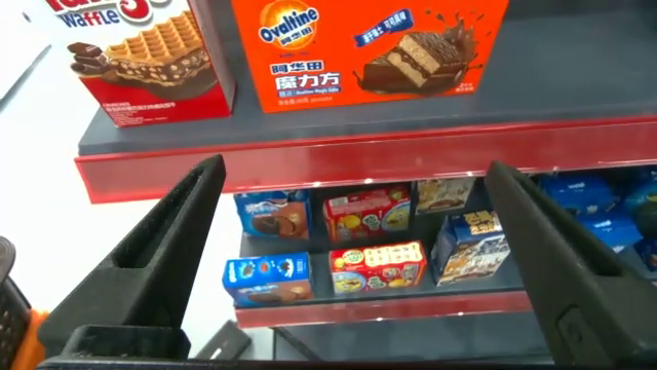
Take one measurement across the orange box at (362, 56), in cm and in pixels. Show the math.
Physical span ≈ 17.2 cm
Endpoints: (247, 56), (488, 56)
Span in pixels = 488 − 247 = 241 px
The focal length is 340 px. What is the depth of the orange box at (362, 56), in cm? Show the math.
Distance from the camera = focal length × physical span ÷ span in pixels = 340 × 17.2 ÷ 241 = 24.3 cm
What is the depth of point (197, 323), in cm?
107.4
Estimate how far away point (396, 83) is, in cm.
25.8
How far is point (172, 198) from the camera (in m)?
0.10
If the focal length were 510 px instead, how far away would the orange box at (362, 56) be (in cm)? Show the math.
Distance from the camera = focal length × physical span ÷ span in pixels = 510 × 17.2 ÷ 241 = 36.4 cm
